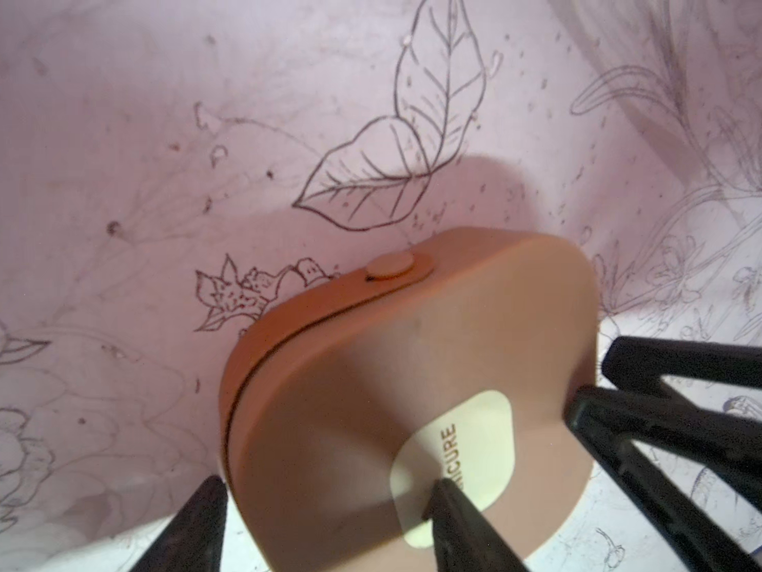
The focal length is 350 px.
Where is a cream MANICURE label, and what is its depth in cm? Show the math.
Position in the image: (468, 453)
Edges: (395, 508), (513, 427)
Size in pixels = sqrt((513 - 395)**2 + (508 - 427)**2) = 143 px
Real size ~ 3.9 cm
Depth = focal length * real size / size in pixels = 350 * 3.9 / 143 = 9.5 cm
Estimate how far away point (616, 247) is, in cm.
13.5
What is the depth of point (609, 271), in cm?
13.7
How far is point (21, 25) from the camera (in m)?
0.06
